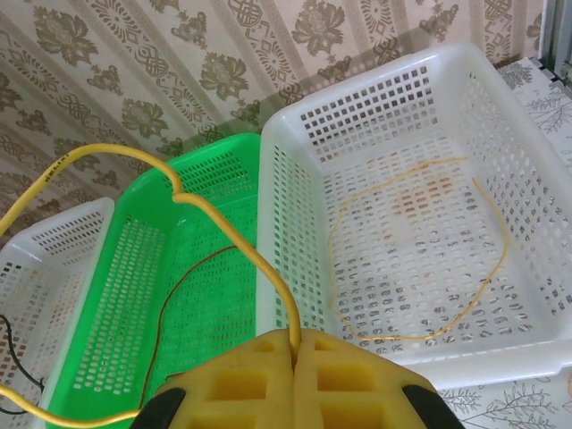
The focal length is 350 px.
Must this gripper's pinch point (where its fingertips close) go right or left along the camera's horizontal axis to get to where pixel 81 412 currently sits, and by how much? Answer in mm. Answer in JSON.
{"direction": "left", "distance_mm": 227}

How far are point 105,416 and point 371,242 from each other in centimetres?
36.7

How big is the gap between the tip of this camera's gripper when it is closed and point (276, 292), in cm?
23.5

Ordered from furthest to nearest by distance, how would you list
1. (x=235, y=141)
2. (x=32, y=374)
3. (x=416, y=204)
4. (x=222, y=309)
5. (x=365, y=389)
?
1. (x=32, y=374)
2. (x=235, y=141)
3. (x=222, y=309)
4. (x=416, y=204)
5. (x=365, y=389)

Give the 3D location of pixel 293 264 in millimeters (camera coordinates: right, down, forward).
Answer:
(5, 53, 374)

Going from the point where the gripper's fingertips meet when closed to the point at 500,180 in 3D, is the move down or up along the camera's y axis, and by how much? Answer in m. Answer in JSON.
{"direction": "up", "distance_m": 0.069}

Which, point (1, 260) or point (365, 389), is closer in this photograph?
point (365, 389)

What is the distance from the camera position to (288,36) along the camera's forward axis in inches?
17.43

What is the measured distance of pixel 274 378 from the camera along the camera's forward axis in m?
0.067

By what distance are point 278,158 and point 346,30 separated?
18.6cm

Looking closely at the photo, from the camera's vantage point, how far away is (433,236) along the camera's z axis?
0.382m

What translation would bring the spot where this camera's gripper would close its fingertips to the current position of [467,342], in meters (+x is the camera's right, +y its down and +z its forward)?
(0.161, 0.081, 0.219)

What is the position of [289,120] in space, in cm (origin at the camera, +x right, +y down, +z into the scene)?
(0.1, -12.4, 46.1)

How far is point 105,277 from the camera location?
46.0 cm

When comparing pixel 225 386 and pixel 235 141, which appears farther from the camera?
pixel 235 141

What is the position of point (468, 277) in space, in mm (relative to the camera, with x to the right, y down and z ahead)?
(179, 63, 344)

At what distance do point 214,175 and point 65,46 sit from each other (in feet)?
0.803

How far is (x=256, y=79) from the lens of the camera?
485 millimetres

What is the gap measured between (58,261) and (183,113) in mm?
382

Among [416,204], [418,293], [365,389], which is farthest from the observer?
[416,204]

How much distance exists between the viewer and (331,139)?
480 millimetres

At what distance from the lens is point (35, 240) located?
60.8 cm

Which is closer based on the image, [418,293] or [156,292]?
[418,293]

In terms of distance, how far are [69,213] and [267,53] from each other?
406 millimetres

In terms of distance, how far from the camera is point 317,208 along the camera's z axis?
18.36 inches

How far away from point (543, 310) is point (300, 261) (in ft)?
0.738

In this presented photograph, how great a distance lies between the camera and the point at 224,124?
53.8 centimetres
